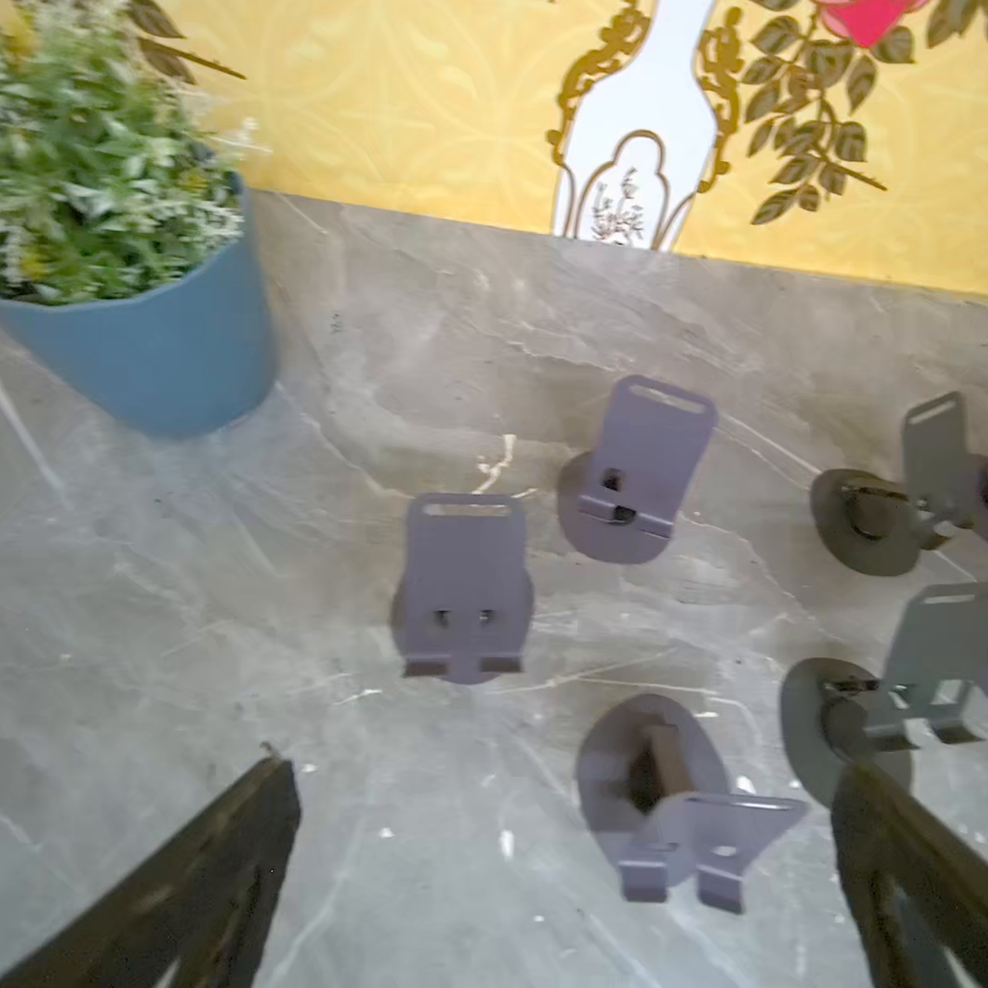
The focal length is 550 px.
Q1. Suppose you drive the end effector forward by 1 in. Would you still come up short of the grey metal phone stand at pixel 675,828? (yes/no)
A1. yes

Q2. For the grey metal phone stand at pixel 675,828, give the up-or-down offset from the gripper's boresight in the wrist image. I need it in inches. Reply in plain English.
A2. In the tool frame, the grey metal phone stand at pixel 675,828's up/down displacement from the approach line is 5.6 in down.

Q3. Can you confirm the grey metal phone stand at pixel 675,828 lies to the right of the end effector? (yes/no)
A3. yes

